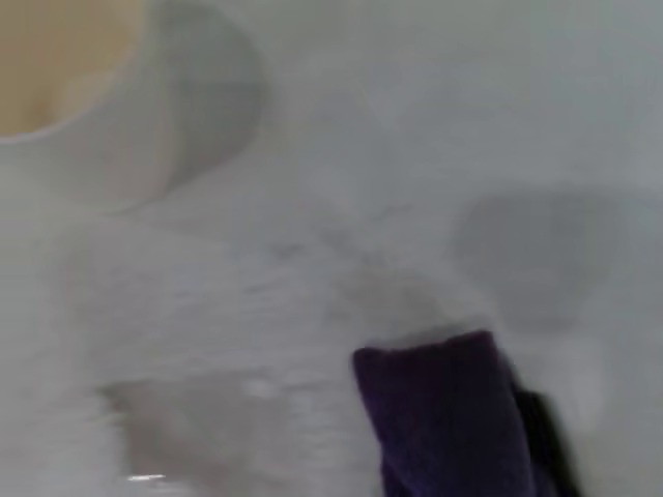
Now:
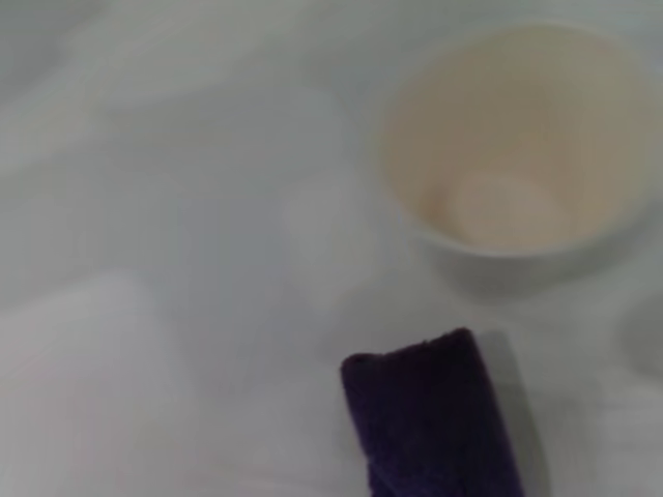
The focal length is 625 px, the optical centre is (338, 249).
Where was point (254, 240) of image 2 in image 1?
out of view
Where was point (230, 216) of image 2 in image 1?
out of view
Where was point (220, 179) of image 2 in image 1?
out of view
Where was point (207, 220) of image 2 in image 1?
out of view
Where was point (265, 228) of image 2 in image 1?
out of view
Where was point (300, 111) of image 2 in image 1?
out of view
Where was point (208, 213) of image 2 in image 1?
out of view
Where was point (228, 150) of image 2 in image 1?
out of view
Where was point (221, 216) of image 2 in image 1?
out of view
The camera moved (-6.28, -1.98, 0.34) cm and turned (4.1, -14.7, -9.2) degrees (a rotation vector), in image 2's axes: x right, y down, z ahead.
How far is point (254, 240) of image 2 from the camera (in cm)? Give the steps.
Match in image 1: out of view, so can't triangulate
Depth ≈ 27.9 cm
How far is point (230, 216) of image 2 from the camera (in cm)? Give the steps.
Match in image 1: out of view, so can't triangulate
Depth ≈ 28.7 cm
